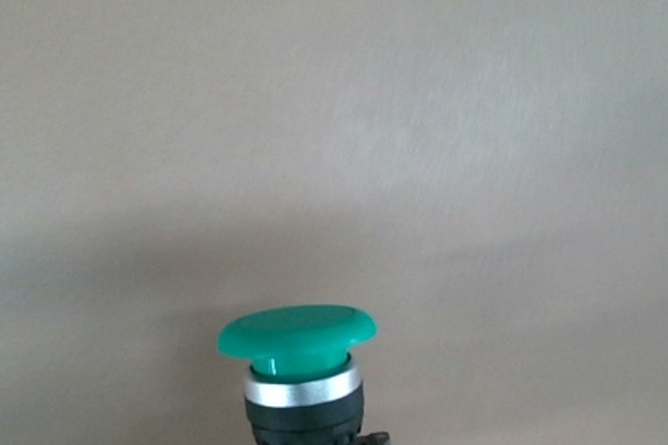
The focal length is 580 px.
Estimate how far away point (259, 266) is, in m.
0.23
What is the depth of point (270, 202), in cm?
22.3
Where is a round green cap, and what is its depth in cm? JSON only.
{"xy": [296, 343], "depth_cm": 14.0}
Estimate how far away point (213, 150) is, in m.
0.22
